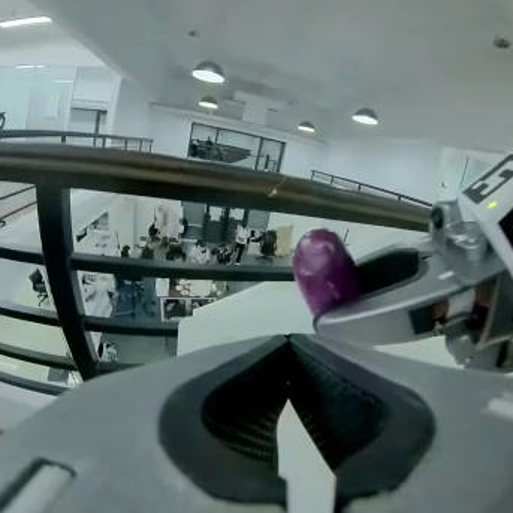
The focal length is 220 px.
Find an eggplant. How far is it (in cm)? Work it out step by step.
Position in the image: (325, 271)
Opposite edges: (296, 284), (351, 256)
Span in pixels = √((351 - 296)² + (284 - 256)²) = 62 px
Physical span ≈ 4.5 cm
Depth = focal length · physical span / span in pixels = 220 · 4.5 / 62 = 16.0 cm
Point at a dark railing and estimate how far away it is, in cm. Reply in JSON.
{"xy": [184, 181], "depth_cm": 38.4}
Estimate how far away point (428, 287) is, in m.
0.12
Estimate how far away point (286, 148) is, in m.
7.33
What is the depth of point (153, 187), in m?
0.37
